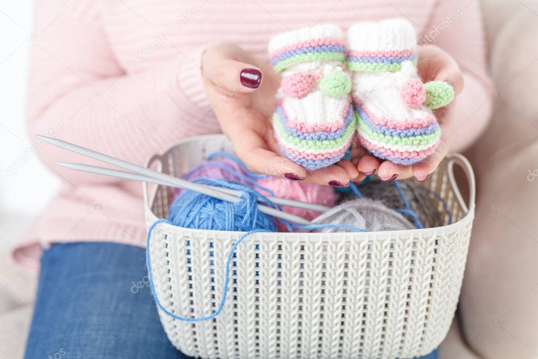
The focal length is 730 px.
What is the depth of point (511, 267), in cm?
63.2
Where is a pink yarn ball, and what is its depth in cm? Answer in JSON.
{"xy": [299, 195], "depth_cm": 59.3}
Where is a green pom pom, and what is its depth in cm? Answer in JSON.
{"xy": [335, 84], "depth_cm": 50.6}
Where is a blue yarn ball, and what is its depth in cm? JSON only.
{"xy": [219, 210], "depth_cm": 53.8}
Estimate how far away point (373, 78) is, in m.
0.53
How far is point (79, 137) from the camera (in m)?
0.71
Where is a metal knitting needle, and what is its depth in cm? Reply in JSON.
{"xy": [169, 177], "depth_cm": 51.9}
